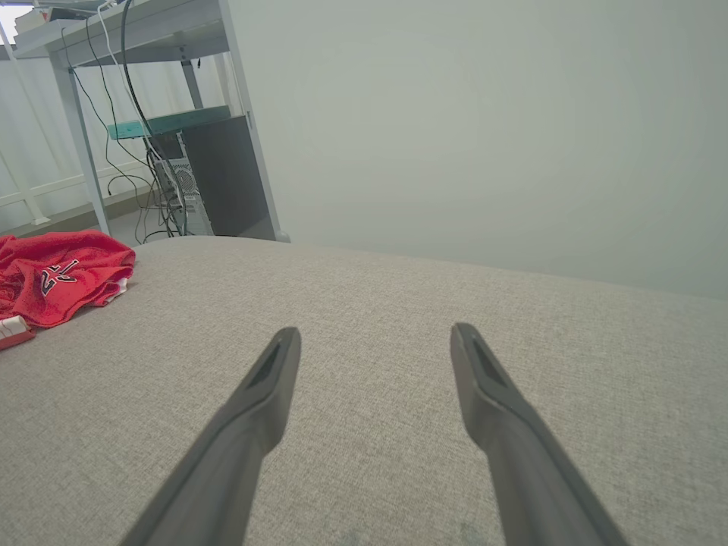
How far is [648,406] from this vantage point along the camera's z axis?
0.178 m

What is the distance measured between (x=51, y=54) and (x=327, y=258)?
54.06 inches

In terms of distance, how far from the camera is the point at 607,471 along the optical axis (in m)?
0.150

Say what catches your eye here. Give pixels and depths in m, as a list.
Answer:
- garment [29,277]: 0.340 m

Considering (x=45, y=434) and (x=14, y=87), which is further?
(x=14, y=87)

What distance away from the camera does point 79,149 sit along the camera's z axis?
55.23 inches

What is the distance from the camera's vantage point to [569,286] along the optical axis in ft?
1.011

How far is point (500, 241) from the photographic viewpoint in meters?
0.654

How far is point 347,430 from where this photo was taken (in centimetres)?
18.6

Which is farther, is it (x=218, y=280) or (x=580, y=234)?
(x=580, y=234)

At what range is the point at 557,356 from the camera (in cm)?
22.1

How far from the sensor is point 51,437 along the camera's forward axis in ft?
0.686

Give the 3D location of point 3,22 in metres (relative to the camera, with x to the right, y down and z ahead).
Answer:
(-1.665, -1.162, 1.734)

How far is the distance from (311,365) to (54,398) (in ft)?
0.565

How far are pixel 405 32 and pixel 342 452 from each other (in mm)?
626

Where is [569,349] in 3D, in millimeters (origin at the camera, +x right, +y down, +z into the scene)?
(128, 48, 226)

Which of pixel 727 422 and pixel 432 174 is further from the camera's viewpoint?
pixel 432 174

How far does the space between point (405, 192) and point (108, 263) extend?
0.489 metres
